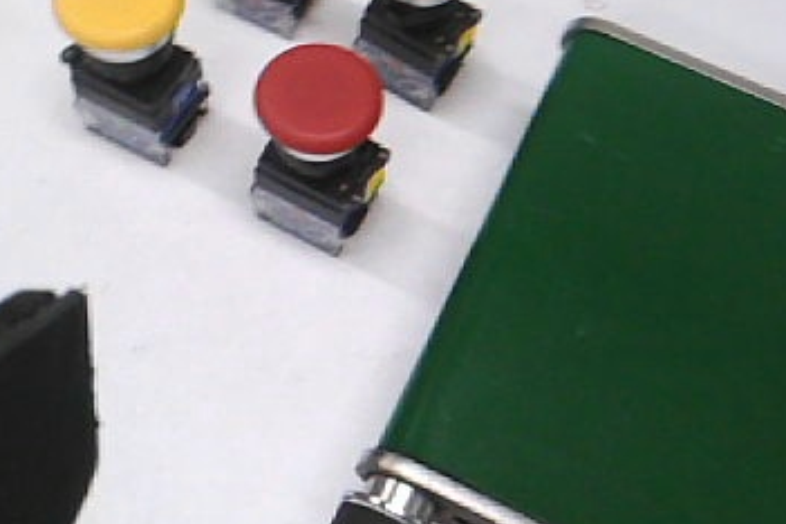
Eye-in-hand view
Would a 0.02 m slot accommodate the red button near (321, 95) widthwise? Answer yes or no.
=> no
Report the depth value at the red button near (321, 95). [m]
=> 0.321
